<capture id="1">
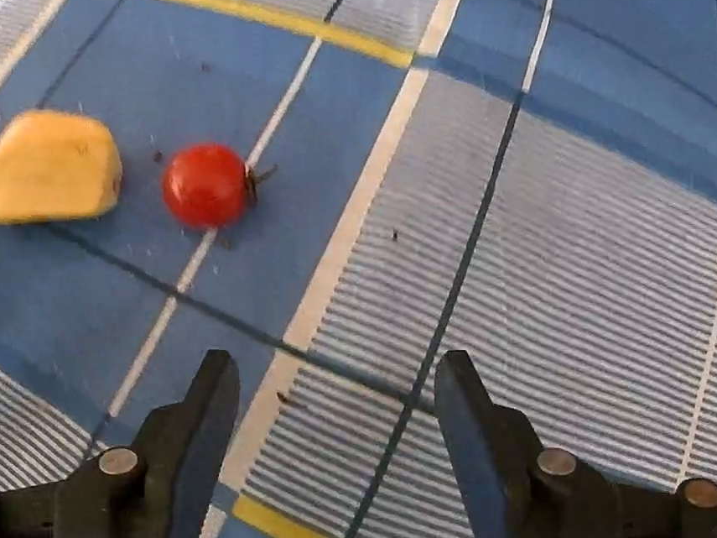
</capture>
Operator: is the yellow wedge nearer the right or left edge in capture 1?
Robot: left
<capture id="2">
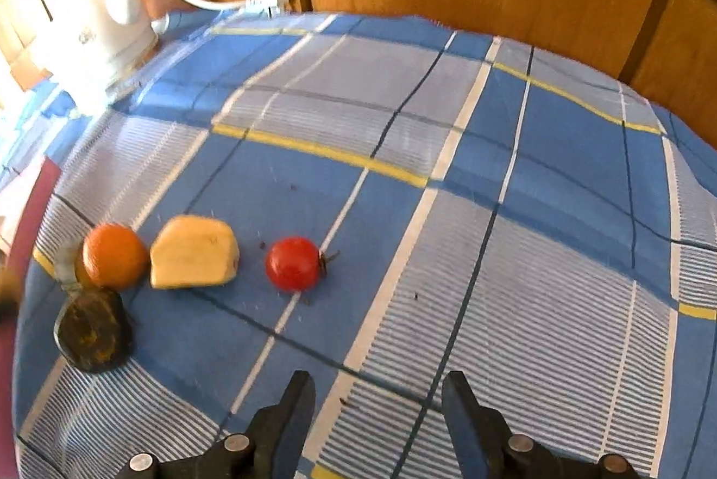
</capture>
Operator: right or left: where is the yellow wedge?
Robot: left
